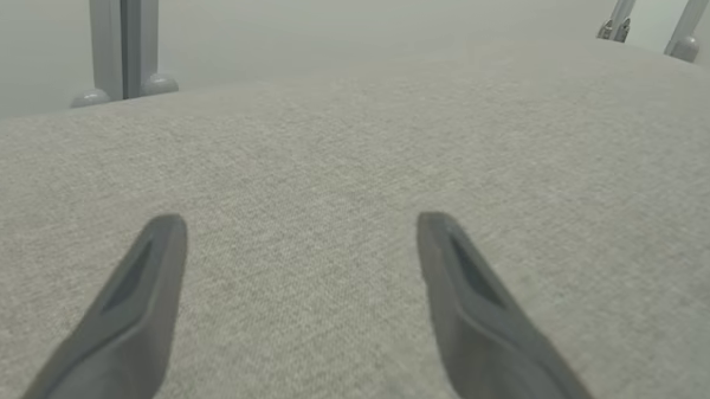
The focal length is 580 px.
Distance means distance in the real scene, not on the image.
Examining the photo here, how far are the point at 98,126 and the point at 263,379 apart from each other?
0.489ft

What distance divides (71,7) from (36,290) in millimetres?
431

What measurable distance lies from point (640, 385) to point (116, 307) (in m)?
0.14

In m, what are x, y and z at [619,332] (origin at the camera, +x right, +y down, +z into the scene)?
(0.077, 0.039, 0.174)

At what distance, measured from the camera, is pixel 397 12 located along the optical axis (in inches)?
30.23

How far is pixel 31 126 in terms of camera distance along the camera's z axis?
0.22 metres

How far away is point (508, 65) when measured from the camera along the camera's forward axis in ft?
1.32

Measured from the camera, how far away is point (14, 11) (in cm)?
45.6

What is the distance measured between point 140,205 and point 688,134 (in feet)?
0.98

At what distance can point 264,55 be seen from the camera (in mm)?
667

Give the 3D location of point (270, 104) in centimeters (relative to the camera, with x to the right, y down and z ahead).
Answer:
(-4.1, -4.6, 27.7)

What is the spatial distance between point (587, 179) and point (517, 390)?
20.7 centimetres

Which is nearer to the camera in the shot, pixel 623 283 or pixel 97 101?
pixel 623 283

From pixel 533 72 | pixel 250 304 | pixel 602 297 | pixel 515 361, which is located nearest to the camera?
pixel 515 361

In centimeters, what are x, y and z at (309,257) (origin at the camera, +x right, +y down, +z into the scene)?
(-1.4, 1.7, 17.4)

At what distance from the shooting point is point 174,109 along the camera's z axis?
0.26 metres

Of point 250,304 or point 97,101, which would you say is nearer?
point 250,304

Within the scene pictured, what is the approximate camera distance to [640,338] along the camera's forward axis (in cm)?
17.3

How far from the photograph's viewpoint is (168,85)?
597 millimetres

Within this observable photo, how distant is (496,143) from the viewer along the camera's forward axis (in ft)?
0.90

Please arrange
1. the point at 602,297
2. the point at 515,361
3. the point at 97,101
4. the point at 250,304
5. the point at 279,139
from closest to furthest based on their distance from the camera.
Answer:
the point at 515,361
the point at 250,304
the point at 602,297
the point at 279,139
the point at 97,101

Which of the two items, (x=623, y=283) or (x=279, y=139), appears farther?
(x=279, y=139)

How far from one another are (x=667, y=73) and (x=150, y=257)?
45.4 centimetres
